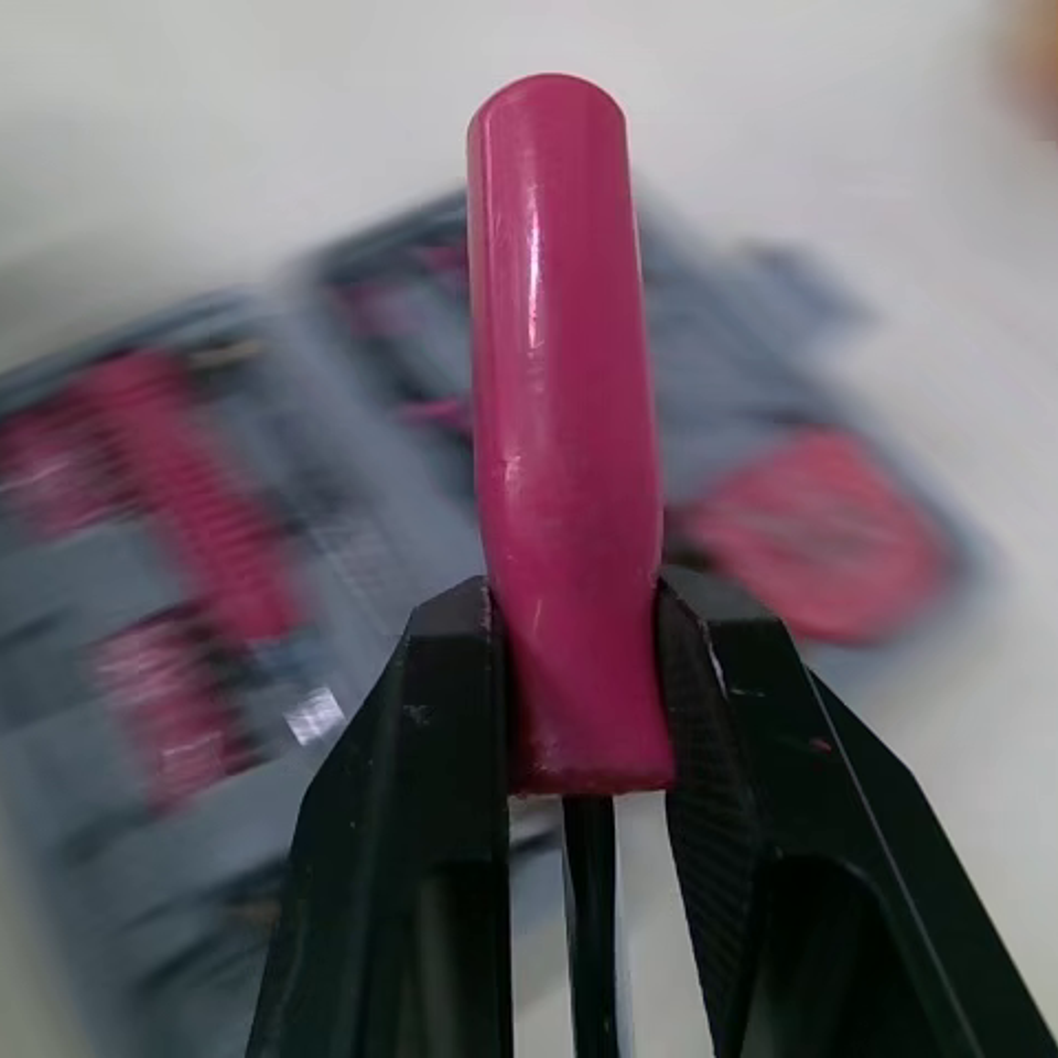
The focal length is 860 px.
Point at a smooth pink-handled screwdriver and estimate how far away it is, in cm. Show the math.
Position in the image: (567, 441)
Edge pixels: (476, 441), (654, 429)
Size in pixels = sqrt((654 - 476)^2 + (441 - 429)^2) = 178 px
True size: about 2.0 cm
Distance from the camera = focal length * true size / size in pixels = 860 * 2.0 / 178 = 9.7 cm
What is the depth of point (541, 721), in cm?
8.2
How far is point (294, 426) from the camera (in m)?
0.246
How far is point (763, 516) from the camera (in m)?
0.228
